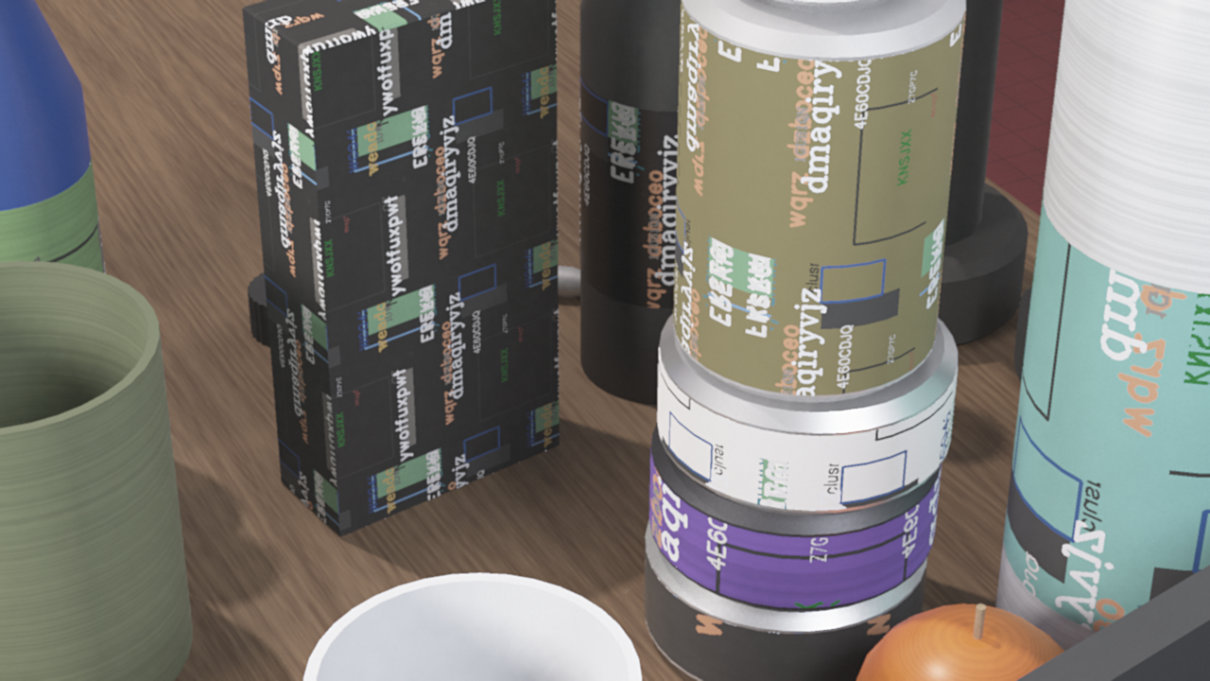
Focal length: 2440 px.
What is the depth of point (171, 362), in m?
0.87
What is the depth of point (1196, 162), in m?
0.60
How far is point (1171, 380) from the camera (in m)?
0.64
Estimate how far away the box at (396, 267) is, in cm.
78.8
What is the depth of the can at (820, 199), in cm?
65.1
